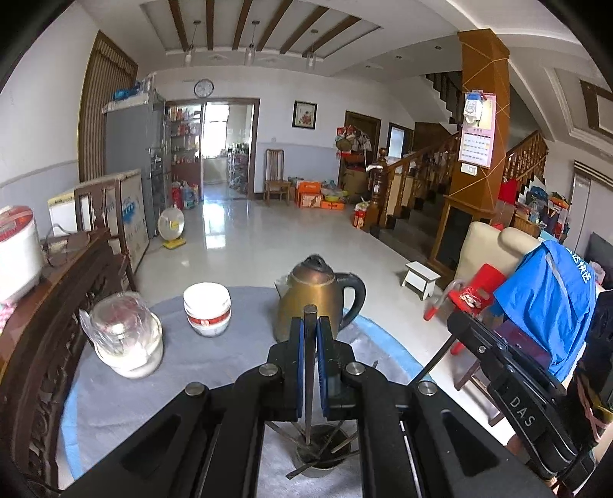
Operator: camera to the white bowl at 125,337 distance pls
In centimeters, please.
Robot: ~34.1 cm.
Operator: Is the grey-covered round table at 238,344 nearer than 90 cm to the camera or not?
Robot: Yes.
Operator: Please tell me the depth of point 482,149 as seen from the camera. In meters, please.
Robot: ~1.399 m.
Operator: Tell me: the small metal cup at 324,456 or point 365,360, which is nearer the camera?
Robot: The small metal cup at 324,456.
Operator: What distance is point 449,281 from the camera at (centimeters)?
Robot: ~188.5 cm.
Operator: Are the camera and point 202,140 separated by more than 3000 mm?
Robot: Yes.
